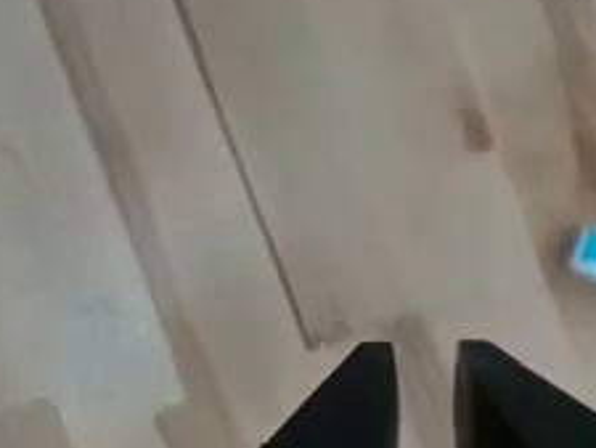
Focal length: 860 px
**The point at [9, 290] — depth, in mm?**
about 300 mm

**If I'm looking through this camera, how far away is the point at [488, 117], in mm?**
about 301 mm

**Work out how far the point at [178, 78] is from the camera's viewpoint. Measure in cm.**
about 30.2 cm

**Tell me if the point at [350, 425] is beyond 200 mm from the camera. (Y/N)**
N

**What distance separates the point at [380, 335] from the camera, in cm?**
about 29.9 cm

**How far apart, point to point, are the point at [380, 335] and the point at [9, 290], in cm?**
about 12.8 cm

